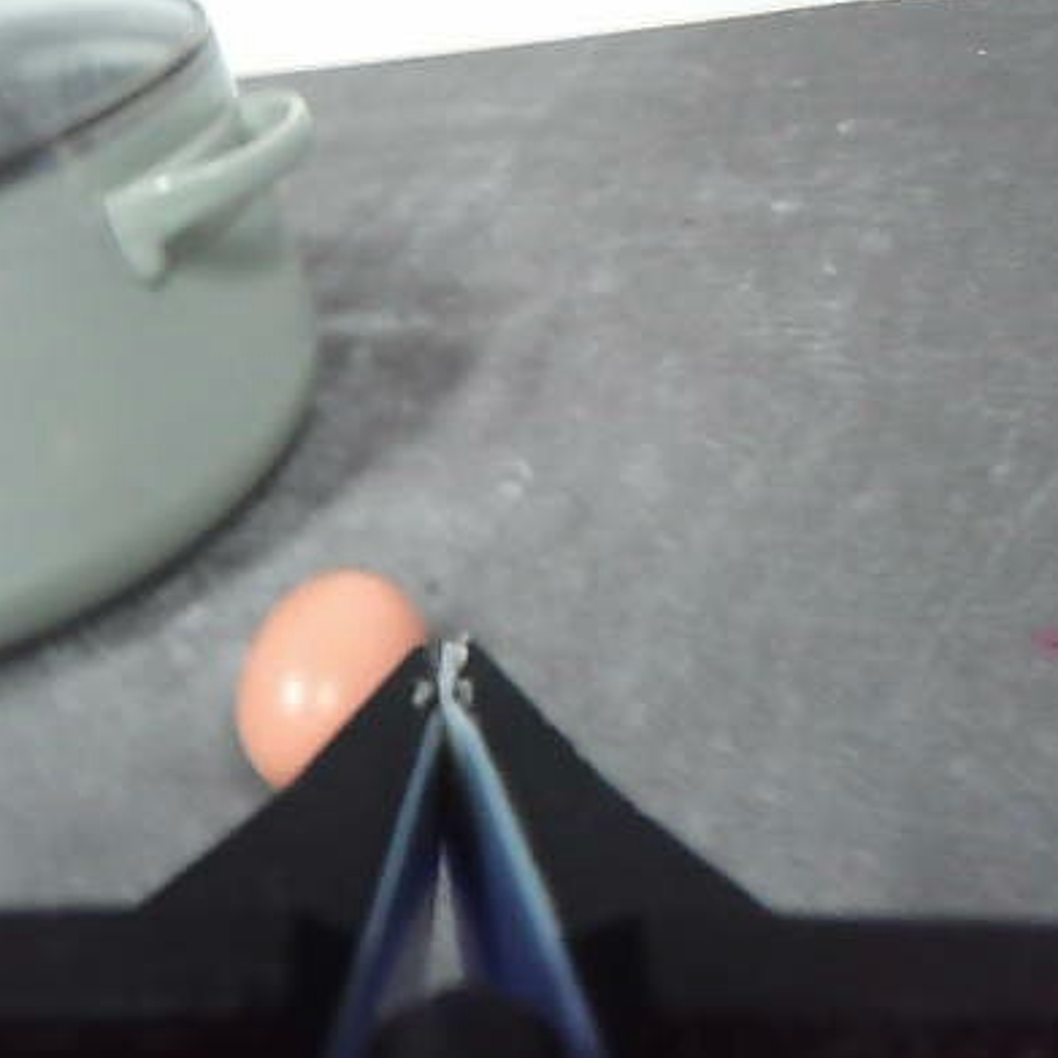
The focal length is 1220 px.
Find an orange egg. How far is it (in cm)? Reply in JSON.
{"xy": [336, 634], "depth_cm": 28.3}
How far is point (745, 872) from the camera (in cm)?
25.0
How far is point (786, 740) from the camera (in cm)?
27.5
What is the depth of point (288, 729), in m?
0.272
